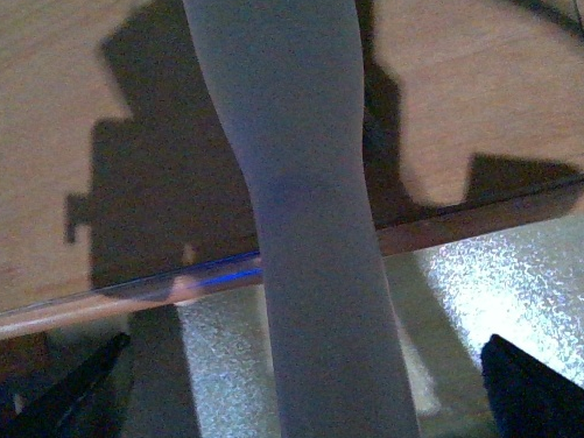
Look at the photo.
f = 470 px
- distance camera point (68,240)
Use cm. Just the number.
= 17
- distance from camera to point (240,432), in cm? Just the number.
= 69
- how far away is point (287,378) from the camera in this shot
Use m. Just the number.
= 0.08
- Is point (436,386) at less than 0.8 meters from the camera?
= Yes.
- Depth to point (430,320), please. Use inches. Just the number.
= 24
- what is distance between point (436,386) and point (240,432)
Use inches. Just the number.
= 12
